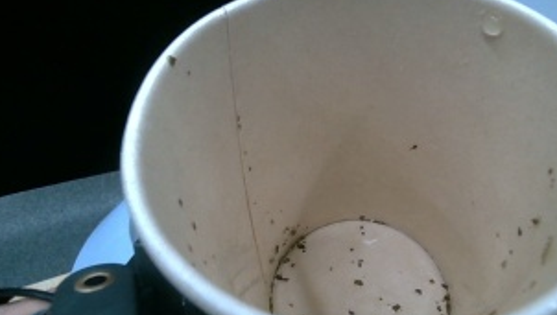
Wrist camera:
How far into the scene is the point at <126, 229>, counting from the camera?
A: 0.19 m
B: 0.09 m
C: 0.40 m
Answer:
A
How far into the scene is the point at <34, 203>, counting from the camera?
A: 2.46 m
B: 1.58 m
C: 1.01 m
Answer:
B
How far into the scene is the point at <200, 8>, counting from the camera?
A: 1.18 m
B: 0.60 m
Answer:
A
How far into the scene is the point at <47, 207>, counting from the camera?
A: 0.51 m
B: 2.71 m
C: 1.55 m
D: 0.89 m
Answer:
C
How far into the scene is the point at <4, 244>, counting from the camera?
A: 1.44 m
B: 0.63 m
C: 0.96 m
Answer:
A
